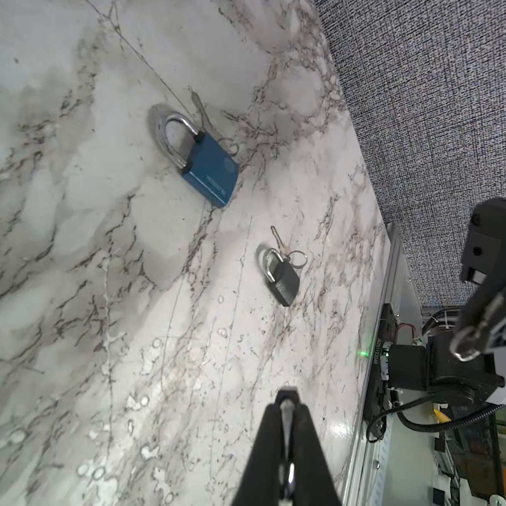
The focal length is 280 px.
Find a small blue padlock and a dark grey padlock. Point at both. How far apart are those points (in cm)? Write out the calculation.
Small blue padlock: pixel (208, 169), depth ≈ 19.1 cm
Dark grey padlock: pixel (281, 278), depth ≈ 25.4 cm
Gap across the image ≈ 8.8 cm
Depth gap = 25.4 - 19.1 = 6.3 cm
Straight-line distance = √(gap across the image² + depth gap²) = √(8.8² + 6.3²) = 10.8 cm
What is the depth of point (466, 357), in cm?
14.2
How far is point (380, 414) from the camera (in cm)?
40.1
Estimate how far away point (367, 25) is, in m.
0.447
